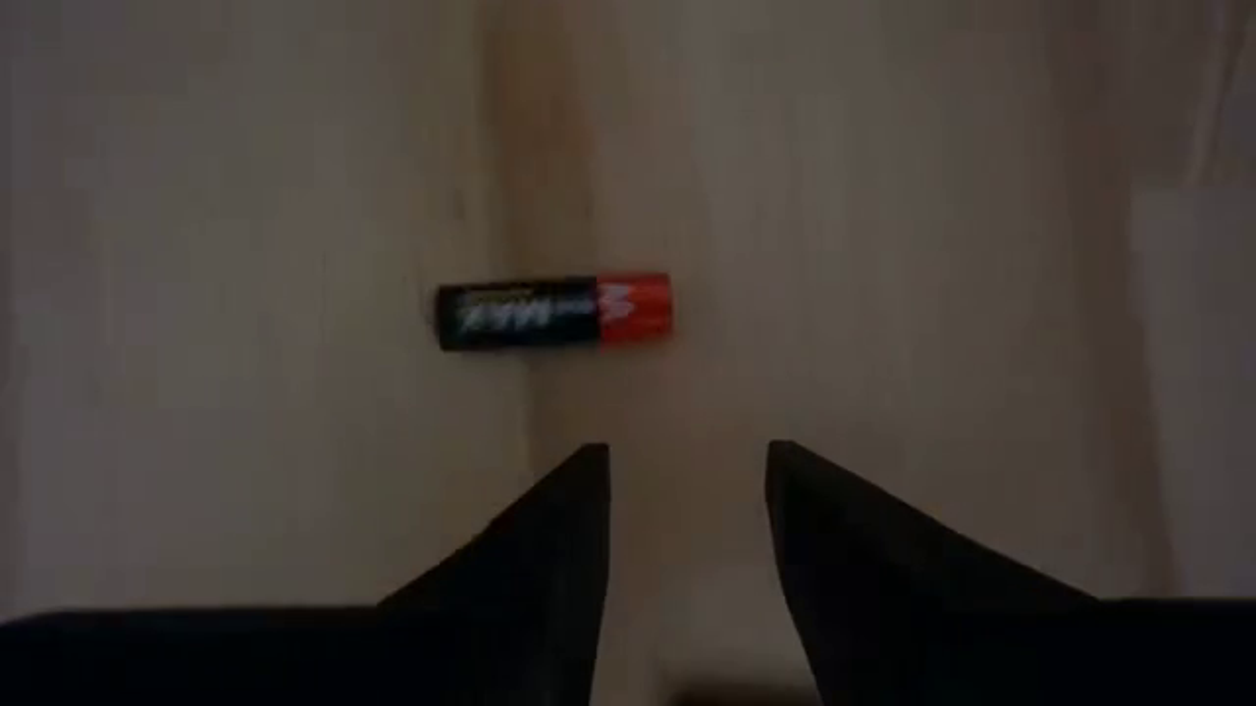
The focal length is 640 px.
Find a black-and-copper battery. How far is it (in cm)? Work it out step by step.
Position in the image: (609, 310)
Edges: (436, 317), (671, 307)
Size in the image = sqrt((671 - 436)^2 + (317 - 307)^2) = 235 px
Real size ≈ 5.1 cm
Distance = focal length * real size / size in the image = 640 * 5.1 / 235 = 13.9 cm
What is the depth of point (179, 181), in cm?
14.0
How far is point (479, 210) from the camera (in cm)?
14.0
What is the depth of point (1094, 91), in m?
0.140
